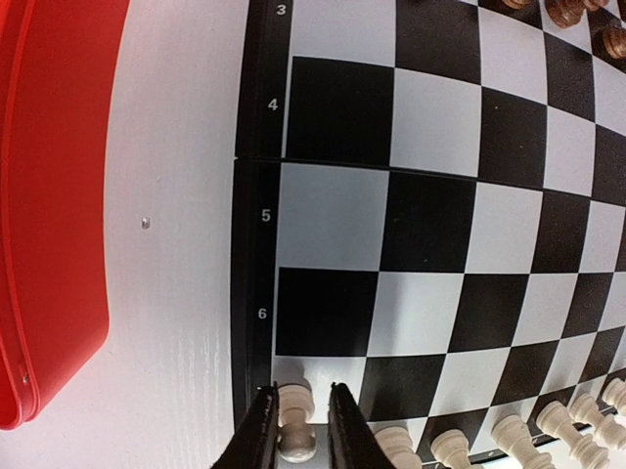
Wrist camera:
Who's closer to the camera, the point at (103, 349) or the point at (470, 29)? Answer: the point at (470, 29)
Tell me if the point at (137, 70) is beyond 8 inches from the camera. Answer: no
what depth is the point at (458, 385) at
[inches] No need to be exact. Answer: 4 inches
how much deeper in the frame is the point at (372, 367) than the point at (21, 132)
[inches] No need to be exact. Answer: 2 inches
Estimate the distance that separates the point at (21, 132) and the point at (458, 385). [inches] No need to be exact. Answer: 7 inches
I'd like the distance from the camera to the point at (406, 383). [inches] No need to be exact. Answer: 4 inches
